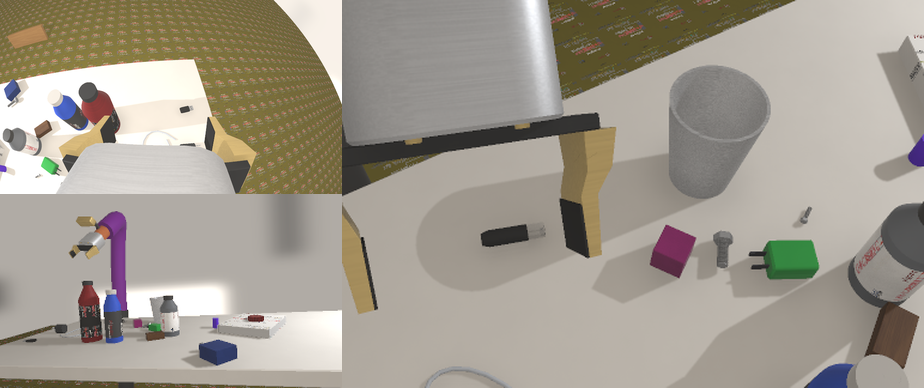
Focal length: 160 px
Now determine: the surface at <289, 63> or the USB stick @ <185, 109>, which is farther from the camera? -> The surface at <289, 63>
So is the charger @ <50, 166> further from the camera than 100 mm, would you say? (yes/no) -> Yes
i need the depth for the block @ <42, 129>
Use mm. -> 315 mm
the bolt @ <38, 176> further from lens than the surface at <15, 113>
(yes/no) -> No
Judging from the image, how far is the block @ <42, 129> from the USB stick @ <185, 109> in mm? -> 400 mm
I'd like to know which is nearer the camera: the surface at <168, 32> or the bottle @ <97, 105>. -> The bottle @ <97, 105>
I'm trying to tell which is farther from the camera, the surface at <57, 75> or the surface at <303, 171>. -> The surface at <303, 171>
